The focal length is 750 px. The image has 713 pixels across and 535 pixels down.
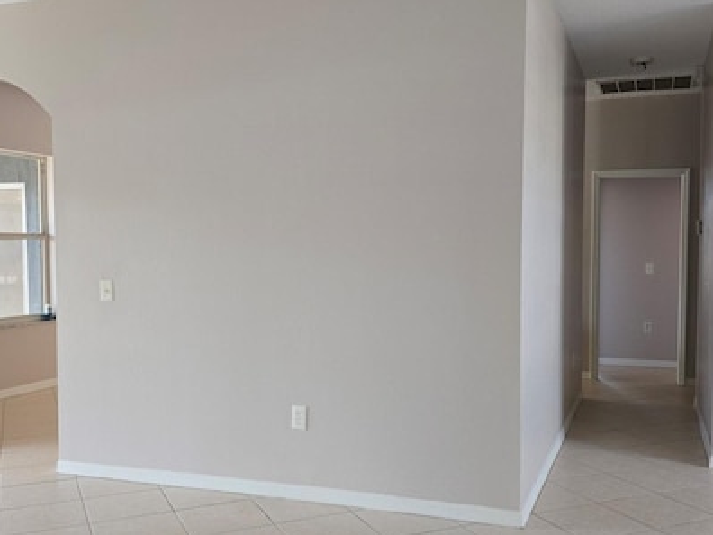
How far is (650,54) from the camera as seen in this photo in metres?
5.37

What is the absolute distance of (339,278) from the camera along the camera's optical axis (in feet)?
11.9

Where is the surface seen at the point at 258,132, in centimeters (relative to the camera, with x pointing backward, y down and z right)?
(-375, -67, -49)

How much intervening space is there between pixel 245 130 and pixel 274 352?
3.68ft

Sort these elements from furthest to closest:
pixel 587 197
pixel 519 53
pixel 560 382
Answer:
pixel 587 197
pixel 560 382
pixel 519 53

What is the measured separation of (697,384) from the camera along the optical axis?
221 inches

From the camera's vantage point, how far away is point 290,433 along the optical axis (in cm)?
371

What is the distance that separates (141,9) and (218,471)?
96.4 inches

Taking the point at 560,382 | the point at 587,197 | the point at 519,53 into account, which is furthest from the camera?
the point at 587,197

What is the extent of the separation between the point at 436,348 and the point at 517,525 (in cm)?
86

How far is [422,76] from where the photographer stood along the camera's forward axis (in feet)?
11.3

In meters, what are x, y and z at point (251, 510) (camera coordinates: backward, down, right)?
(-3.57, 1.17, -0.51)

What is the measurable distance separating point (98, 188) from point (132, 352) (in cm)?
91

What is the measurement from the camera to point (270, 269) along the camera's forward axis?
3742mm

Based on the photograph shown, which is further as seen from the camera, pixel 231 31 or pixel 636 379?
pixel 636 379

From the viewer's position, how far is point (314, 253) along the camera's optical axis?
12.0ft

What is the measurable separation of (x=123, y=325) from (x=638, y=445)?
10.6ft

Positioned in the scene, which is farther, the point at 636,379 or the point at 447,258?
the point at 636,379

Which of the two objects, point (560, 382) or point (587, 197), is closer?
point (560, 382)

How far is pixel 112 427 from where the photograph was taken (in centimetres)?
408

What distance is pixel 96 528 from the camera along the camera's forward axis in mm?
3349

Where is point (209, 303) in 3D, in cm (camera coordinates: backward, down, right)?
(-386, 19, -76)

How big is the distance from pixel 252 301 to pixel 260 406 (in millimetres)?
530
